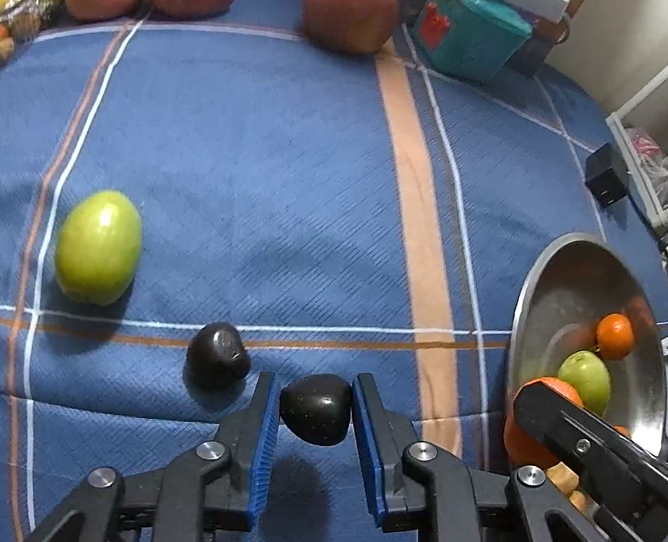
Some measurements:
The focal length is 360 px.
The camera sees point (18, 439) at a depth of 10.4 cm.
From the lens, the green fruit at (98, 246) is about 12.0 cm away.
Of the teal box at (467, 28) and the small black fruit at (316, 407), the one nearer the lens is the small black fruit.
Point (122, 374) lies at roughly 13.3 cm from the camera.
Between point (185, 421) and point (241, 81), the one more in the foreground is point (185, 421).
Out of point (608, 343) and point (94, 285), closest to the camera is point (94, 285).
